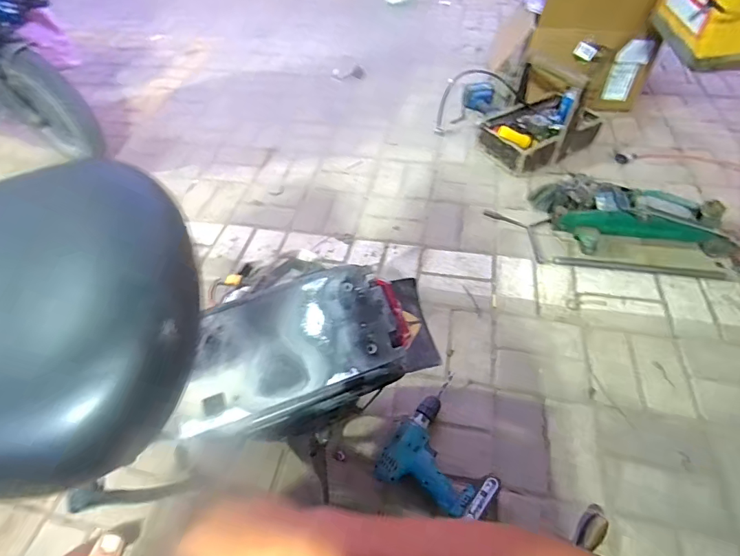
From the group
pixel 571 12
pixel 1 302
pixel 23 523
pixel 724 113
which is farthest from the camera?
pixel 724 113

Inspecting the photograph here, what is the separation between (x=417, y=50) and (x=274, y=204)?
126.7cm

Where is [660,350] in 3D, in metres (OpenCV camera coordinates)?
(0.651, 0.163, 0.933)

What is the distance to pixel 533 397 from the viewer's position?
0.900 metres

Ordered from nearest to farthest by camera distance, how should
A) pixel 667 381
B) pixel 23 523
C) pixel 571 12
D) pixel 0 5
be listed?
pixel 23 523
pixel 667 381
pixel 0 5
pixel 571 12

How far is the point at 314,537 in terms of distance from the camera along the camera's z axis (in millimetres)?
301

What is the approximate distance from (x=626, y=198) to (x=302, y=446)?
0.996 meters

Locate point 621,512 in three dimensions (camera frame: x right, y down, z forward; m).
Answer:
(0.439, 0.409, 0.727)

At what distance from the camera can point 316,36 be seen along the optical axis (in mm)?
2151

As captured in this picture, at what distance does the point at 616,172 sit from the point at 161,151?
1638 mm

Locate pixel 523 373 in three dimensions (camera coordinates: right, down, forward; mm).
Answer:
(346, 214, 937)

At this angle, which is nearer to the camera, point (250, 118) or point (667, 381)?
point (667, 381)

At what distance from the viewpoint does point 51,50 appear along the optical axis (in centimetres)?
140.8

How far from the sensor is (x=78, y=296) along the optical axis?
22.6 centimetres

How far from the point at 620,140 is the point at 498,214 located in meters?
0.664

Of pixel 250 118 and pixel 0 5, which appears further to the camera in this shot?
pixel 250 118

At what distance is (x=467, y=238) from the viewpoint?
1.180 metres

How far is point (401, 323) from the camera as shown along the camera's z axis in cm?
52.2

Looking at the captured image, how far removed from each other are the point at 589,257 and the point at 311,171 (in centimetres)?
87.9

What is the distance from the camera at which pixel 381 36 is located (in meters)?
2.117

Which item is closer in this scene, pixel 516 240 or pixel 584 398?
pixel 584 398

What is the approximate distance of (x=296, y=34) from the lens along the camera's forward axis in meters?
2.190

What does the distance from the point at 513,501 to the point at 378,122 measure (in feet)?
4.312
